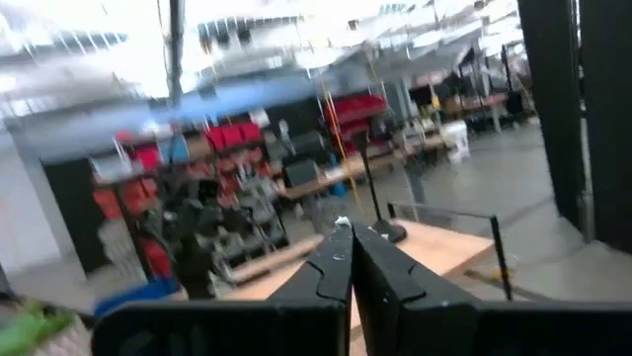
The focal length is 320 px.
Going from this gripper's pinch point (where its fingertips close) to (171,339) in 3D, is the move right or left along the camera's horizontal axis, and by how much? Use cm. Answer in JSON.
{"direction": "left", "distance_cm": 2.7}

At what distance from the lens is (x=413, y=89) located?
14.178 ft

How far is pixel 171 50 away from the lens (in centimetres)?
336.9

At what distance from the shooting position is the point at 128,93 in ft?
12.40

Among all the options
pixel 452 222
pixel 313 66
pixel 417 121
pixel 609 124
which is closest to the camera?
pixel 609 124

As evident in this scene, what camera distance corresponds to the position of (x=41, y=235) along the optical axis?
3478 mm

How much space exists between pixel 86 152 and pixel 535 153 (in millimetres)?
5542

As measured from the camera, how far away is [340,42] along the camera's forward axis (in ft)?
13.84

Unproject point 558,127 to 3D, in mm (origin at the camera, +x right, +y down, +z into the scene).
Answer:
(1740, -393, 2276)

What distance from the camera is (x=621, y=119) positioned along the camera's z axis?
5.834ft

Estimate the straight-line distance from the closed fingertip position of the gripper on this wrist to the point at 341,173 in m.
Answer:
2.55

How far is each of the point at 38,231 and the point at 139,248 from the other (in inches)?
80.66

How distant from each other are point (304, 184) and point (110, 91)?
279.4 centimetres

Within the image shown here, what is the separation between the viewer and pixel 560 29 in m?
2.01

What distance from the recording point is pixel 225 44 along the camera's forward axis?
3.88 m

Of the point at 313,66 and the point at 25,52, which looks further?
the point at 313,66

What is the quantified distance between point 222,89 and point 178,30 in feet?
3.33

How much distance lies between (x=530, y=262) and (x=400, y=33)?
3420mm

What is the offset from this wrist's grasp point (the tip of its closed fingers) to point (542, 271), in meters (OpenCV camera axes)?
(1.382, 0.538, 1.841)

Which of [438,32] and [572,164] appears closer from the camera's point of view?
[572,164]

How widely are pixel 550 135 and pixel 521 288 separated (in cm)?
124.3

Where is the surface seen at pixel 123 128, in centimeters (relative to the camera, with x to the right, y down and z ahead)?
(-233.1, -64.2, 380.1)

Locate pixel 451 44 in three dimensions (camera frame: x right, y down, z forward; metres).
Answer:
(1.873, -1.903, 4.415)

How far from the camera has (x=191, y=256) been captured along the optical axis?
0.69 metres

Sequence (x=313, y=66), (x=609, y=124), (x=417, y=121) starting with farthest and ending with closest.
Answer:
1. (x=313, y=66)
2. (x=417, y=121)
3. (x=609, y=124)

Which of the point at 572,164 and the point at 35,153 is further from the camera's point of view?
the point at 35,153

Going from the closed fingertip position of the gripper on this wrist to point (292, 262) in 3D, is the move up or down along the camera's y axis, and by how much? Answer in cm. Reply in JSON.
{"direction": "down", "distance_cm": 15.1}
